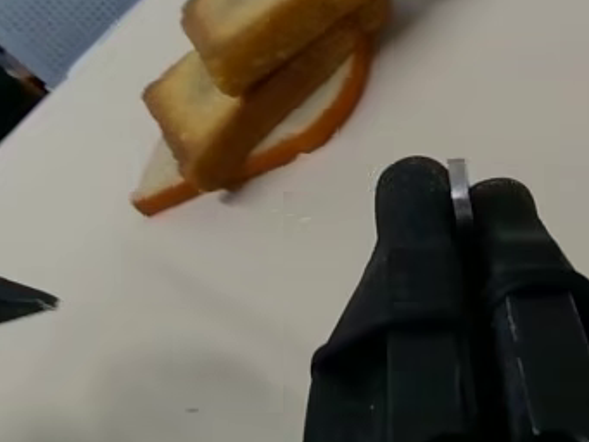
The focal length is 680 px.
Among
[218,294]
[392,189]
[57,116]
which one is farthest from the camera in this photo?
[57,116]

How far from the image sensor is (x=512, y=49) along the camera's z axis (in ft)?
0.918

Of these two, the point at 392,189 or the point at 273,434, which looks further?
the point at 273,434

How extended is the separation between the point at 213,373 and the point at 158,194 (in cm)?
13.1

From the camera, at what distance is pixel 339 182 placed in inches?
11.76

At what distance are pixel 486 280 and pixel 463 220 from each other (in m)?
0.014

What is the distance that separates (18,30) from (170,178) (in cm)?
128.8

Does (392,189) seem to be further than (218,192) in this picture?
No

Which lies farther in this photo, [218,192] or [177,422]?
[218,192]

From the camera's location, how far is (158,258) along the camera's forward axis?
0.353m

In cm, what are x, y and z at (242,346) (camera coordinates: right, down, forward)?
(-1.9, 4.8, 27.0)

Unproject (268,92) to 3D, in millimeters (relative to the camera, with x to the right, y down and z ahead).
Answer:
(-12, -64, 333)

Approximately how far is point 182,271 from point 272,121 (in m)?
0.084

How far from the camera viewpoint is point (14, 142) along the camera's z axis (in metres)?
0.635

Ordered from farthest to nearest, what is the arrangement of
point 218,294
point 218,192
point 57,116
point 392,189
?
point 57,116 > point 218,192 > point 218,294 > point 392,189

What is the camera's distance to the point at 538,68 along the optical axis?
261mm

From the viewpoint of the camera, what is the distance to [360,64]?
0.335 meters

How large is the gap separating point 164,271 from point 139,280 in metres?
0.017

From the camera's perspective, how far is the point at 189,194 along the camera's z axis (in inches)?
14.45

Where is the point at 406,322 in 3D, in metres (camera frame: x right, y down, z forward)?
(0.011, 0.010, 0.065)

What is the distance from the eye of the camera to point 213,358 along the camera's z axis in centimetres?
27.6

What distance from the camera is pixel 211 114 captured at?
1.133ft

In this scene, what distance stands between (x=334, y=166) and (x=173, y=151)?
0.306ft
